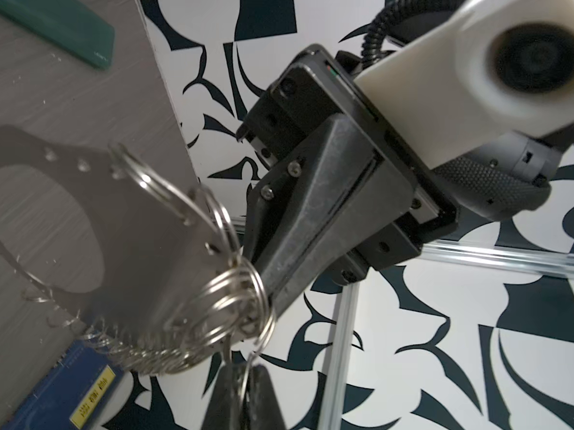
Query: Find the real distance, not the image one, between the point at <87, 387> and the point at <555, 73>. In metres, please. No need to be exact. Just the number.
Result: 0.68
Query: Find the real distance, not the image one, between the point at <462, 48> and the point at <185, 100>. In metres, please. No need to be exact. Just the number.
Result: 0.77
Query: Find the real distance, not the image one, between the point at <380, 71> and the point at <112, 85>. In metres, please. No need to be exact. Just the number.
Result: 0.56
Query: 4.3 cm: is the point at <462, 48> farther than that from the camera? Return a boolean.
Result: true
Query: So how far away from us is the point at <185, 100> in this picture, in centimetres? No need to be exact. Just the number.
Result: 76
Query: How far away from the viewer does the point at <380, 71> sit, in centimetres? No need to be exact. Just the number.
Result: 14
